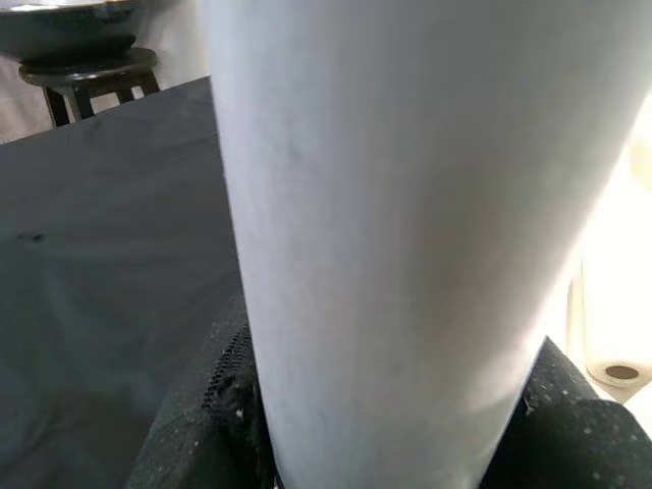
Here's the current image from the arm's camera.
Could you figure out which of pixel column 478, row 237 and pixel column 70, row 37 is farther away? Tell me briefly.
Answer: pixel column 70, row 37
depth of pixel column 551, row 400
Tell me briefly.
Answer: About 59 mm.
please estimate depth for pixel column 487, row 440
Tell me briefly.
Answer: About 59 mm.
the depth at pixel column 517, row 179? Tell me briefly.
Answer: I'd say 44 mm.
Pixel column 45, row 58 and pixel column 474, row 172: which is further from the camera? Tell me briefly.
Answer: Pixel column 45, row 58.
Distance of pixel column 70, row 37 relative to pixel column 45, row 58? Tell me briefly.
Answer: Looks like 78 mm.
